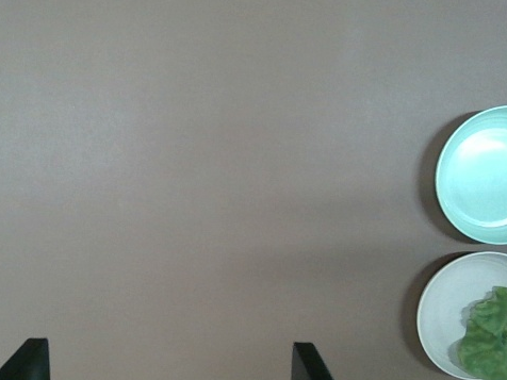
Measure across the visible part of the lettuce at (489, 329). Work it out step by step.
Actual size ≈ 13.9 cm
Edges: (483, 379), (495, 286)
Size in pixels = sqrt((495 - 483)^2 + (379 - 286)^2) = 94 px
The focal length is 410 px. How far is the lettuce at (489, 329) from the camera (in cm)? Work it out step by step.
Depth = focal length * actual size / size in pixels = 410 * 13.9 / 94 = 60.6 cm
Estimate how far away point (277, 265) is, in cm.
62.2
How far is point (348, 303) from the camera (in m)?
0.629
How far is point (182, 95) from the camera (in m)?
0.596
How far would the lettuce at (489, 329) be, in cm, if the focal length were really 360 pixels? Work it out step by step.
Depth = focal length * actual size / size in pixels = 360 * 13.9 / 94 = 53.2 cm
